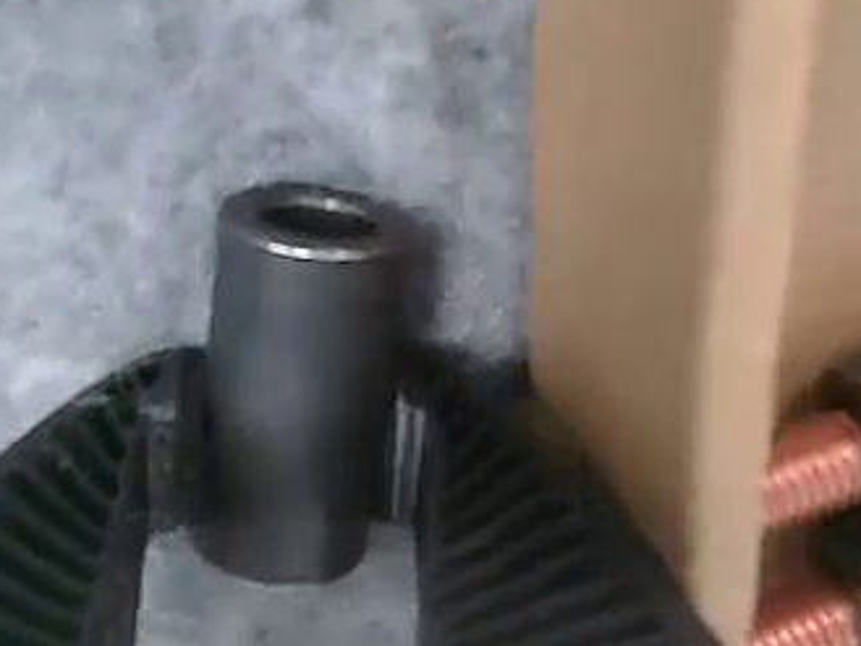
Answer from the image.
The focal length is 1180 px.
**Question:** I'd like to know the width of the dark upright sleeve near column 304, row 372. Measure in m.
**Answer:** Approximately 0.018 m.

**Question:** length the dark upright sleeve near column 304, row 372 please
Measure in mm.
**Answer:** Approximately 39 mm.

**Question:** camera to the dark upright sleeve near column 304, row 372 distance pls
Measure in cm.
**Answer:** Approximately 10.9 cm.

